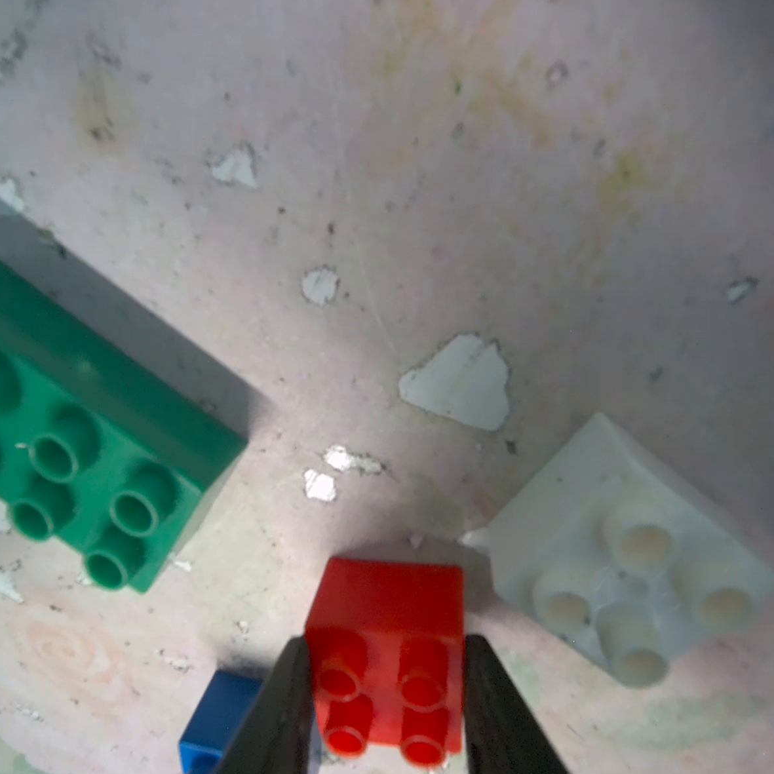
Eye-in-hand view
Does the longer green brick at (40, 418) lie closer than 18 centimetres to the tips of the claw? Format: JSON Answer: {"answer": true}
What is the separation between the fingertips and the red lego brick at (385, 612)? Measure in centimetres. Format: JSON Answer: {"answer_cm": 1.1}
